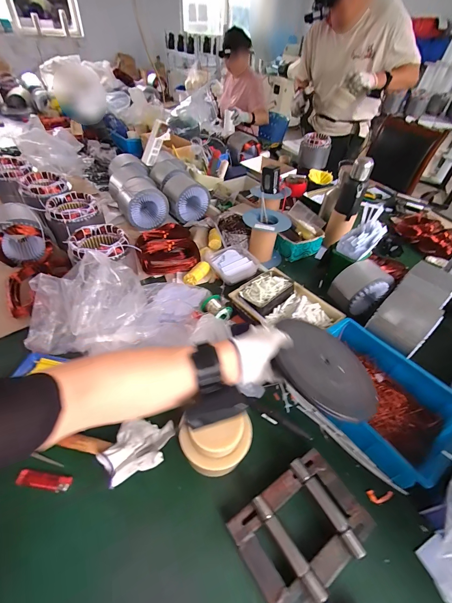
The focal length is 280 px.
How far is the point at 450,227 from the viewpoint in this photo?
1153 mm

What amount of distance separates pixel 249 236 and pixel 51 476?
816mm

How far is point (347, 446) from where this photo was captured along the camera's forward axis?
1.782ft

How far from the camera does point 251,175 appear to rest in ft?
4.69

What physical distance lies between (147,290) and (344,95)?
1.40 meters

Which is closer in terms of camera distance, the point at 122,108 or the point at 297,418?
the point at 297,418

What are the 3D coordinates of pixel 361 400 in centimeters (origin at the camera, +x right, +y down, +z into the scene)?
(19.9, 14.5, 40.6)

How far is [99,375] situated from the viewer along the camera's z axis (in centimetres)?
29.3

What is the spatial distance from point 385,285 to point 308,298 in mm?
201

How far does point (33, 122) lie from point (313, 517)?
2.07m

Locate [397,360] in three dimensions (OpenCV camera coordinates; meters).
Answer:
(0.380, 0.130, 0.614)

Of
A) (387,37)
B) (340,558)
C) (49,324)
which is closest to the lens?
(340,558)

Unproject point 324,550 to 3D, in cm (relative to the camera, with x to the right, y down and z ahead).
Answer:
(14.5, 36.7, 40.7)

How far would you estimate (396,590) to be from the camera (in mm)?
409

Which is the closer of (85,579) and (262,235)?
(85,579)

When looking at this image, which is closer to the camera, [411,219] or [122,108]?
[411,219]

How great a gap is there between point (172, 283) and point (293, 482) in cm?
55.8

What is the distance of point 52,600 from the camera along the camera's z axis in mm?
413

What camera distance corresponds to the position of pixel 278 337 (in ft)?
1.30

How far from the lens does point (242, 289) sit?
0.76 m

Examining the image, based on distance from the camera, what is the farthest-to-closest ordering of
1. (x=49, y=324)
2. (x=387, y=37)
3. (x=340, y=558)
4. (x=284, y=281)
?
1. (x=387, y=37)
2. (x=284, y=281)
3. (x=49, y=324)
4. (x=340, y=558)

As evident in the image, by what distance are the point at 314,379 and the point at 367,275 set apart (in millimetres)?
414

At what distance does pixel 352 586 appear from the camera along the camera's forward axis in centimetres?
39.7
